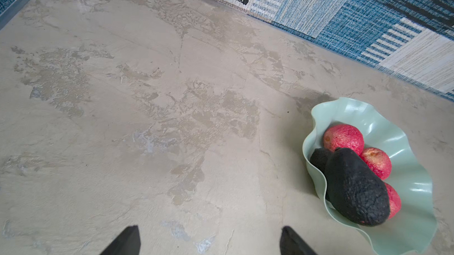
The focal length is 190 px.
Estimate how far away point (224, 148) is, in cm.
30.1
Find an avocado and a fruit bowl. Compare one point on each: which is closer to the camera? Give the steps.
Avocado: pixel (358, 193), depth ≈ 22.2 cm
Fruit bowl: pixel (405, 233), depth ≈ 27.6 cm
Comparison: 22.2 < 27.6
Closer to the camera: avocado
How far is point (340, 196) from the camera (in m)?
0.233
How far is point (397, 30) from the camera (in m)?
0.462
